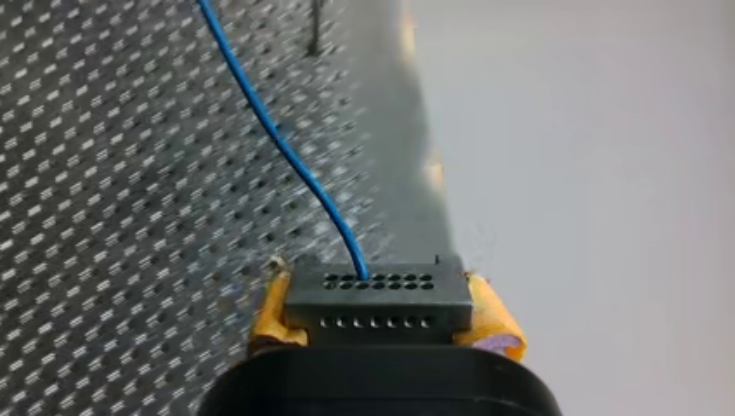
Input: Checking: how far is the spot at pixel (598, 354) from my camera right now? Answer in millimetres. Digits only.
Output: 393
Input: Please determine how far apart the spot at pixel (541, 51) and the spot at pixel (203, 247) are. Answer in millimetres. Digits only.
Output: 302
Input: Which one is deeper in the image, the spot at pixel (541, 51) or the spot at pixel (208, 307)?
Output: spot at pixel (541, 51)
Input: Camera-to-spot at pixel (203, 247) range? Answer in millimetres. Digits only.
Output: 366
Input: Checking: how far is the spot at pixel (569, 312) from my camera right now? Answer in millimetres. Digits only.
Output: 395
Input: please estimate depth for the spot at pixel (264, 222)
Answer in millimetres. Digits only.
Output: 372
